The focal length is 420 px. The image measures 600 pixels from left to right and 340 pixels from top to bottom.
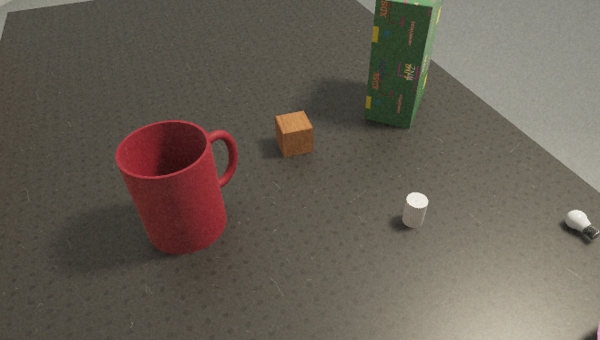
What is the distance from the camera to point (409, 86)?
54.2 centimetres

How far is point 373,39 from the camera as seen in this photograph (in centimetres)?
52.3

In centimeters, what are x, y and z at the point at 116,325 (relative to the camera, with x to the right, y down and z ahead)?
(-16.4, 13.9, 37.9)

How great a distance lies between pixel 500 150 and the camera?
1.788 feet

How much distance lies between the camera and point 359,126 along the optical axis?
1.938ft

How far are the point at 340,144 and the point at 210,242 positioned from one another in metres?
0.218

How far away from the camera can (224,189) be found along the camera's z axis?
0.504m

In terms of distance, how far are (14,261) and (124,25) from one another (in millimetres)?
559

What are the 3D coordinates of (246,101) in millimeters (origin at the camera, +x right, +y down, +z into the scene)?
(-80, -102, 642)

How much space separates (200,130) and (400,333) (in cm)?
26.2

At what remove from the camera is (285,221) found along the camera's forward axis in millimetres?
465

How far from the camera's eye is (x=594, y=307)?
0.377 m

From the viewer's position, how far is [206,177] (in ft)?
1.299

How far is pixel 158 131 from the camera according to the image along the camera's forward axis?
1.405 ft

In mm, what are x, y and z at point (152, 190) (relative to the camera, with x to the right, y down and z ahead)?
(-129, 18, 374)

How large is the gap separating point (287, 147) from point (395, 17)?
19.9 centimetres
